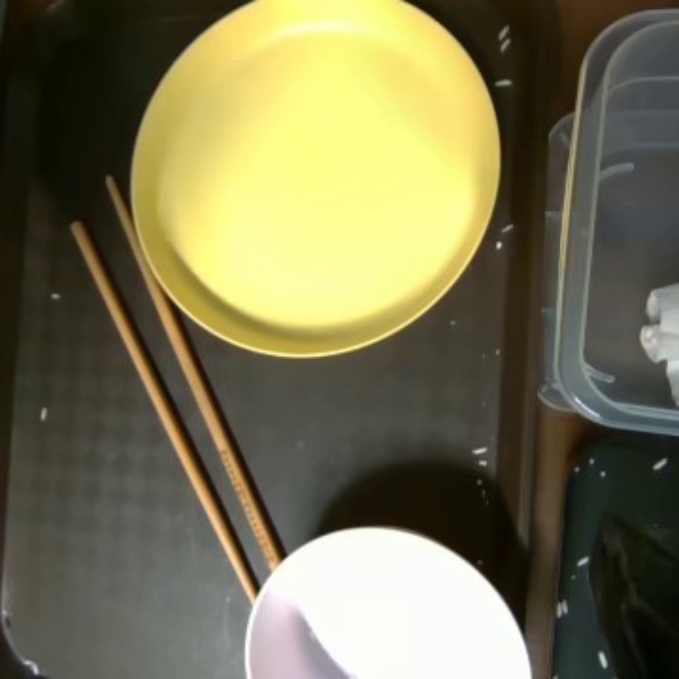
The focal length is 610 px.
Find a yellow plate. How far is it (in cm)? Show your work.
Pixel: (317, 161)
Endpoints: (132, 178), (498, 178)
Span in pixels = 498 - 132 = 366 px
Real span ~ 18.6 cm
Depth = focal length * real span / span in pixels = 610 * 18.6 / 366 = 31.0 cm
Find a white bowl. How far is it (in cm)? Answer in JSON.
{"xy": [376, 610], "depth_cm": 29.9}
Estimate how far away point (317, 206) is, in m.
0.317
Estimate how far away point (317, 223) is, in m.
0.316
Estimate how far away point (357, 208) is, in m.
0.311
